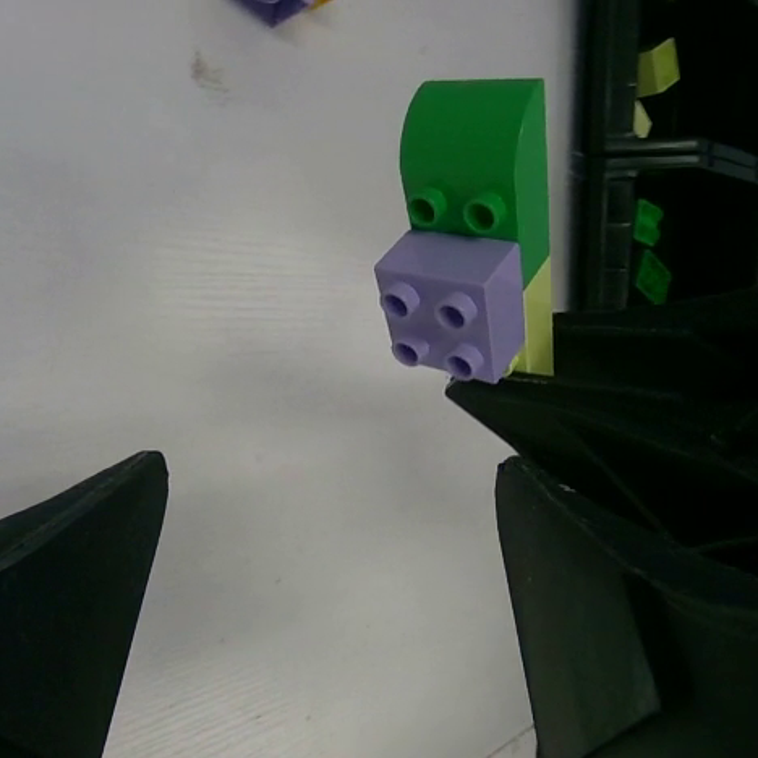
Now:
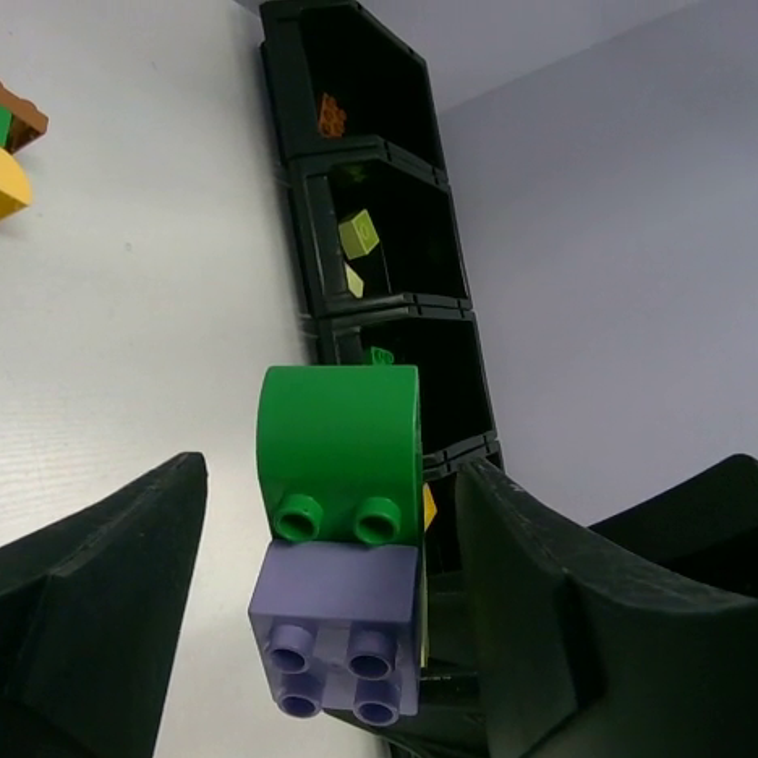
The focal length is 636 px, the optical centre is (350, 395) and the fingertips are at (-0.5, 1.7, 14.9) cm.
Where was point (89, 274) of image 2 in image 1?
[386, 73]
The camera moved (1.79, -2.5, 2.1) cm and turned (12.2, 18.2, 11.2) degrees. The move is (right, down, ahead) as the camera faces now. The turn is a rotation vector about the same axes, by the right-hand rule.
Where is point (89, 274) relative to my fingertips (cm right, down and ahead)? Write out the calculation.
In image 1: (386, 73)
Lens distortion: small
With the camera's turn undone = (386, 73) rotated by (-12.2, -18.2, -11.2) degrees = (137, 237)
Parallax in x = 137 - 89 = 48 px
Pixels from centre = 137 - 350 = -213 px
Depth = (focal length * move right - pixels from centre * move ahead) / parallax = (636 * 1.79 - (-213) * 2.1) / 48 = (1138.44 - (-447.3)) / 48 = 1585.74 / 48 = 33.0 cm
Right of the camera ~ -13.7 cm
Down from the camera ~ -6.4 cm
Offset = (right, down, depth) - fingertips = (-13.7, -6.4, 33.0) - (-0.5, 1.7, 14.9) = (-13.2, -8.1, 18.1) cm
If I closed now, would that point be between the fingertips? no
